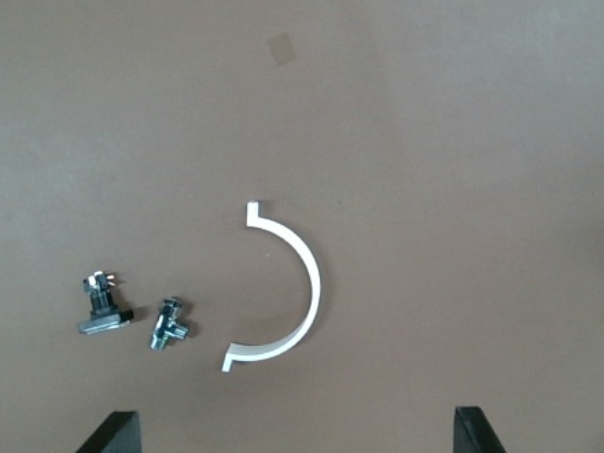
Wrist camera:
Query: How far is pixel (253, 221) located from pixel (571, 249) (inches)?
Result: 14 in
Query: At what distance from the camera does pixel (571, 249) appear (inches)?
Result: 22 in
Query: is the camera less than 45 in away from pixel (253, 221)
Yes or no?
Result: yes
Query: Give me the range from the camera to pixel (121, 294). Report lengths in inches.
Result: 25 in
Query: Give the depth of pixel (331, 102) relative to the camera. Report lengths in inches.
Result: 23 in
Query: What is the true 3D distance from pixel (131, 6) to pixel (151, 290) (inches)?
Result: 12 in
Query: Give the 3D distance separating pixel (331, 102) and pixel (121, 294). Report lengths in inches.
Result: 13 in
